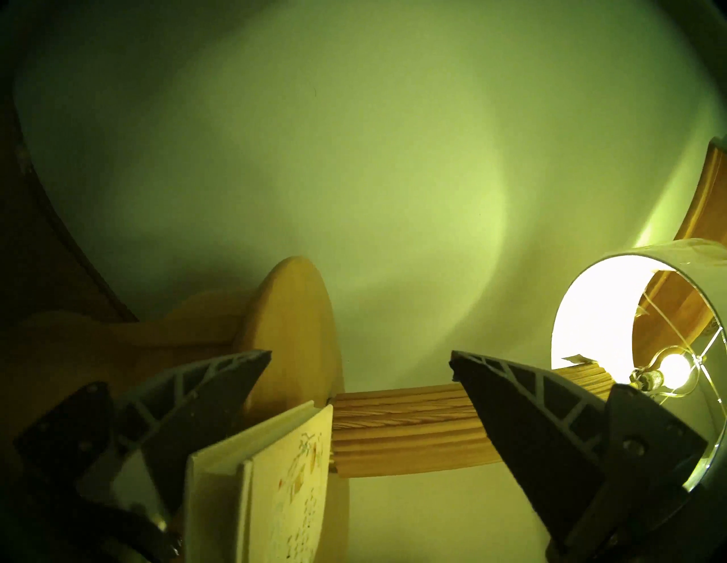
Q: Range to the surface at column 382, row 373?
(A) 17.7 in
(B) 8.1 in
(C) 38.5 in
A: (C)
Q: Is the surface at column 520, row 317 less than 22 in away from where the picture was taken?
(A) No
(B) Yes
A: (A)
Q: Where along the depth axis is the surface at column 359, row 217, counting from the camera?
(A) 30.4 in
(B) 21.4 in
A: (B)
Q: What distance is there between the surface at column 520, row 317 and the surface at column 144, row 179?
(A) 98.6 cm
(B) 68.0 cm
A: (A)
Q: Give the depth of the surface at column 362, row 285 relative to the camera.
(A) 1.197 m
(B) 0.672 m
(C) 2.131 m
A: (B)
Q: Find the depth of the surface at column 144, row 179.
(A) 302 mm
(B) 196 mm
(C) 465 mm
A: (C)
